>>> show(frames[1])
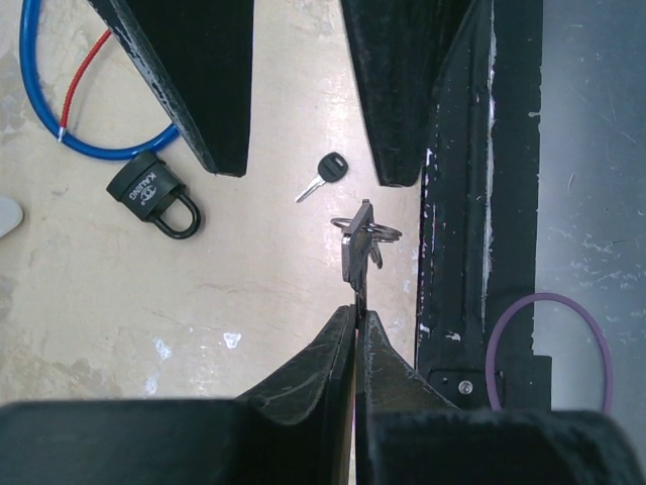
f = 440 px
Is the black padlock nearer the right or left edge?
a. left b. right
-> a. left
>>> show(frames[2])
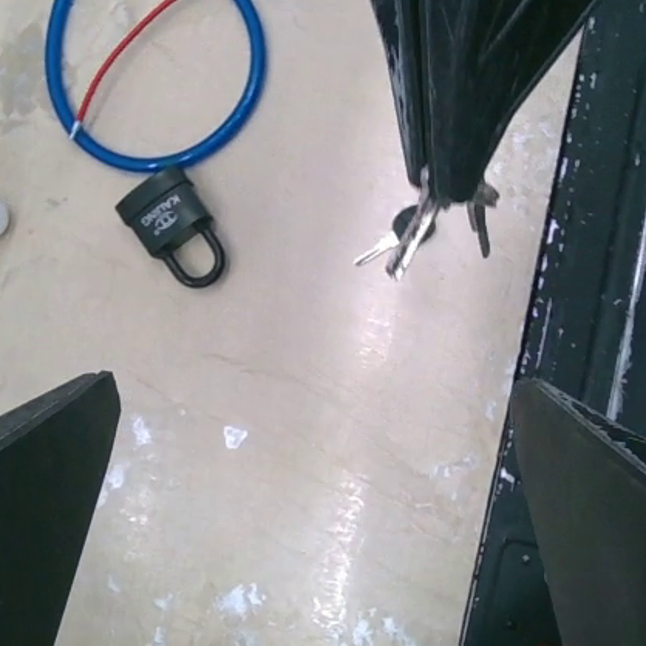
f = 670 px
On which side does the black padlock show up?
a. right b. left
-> b. left
